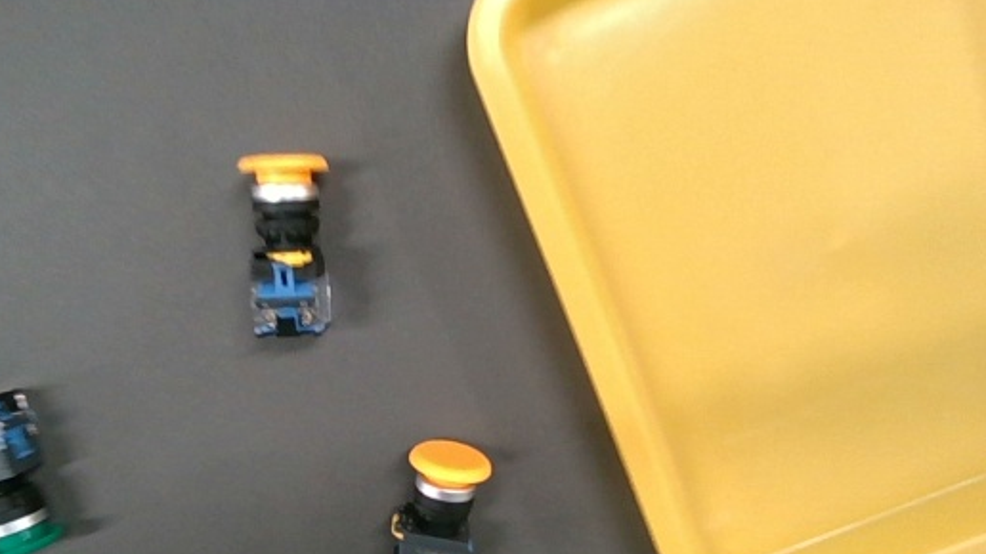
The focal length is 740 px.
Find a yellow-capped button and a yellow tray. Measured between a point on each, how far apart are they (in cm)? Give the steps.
Yellow-capped button: at (451, 465), depth ≈ 34.7 cm
Yellow tray: at (753, 102), depth ≈ 33.0 cm
Gap across the image ≈ 21.3 cm
Depth gap = 34.7 − 33.0 = 1.7 cm
Distance = √(gap across the image² + depth gap²) = √(21.3² + 1.7²) = 21.4 cm
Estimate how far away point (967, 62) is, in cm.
32.6
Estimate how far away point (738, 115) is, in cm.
33.2
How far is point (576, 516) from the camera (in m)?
0.378
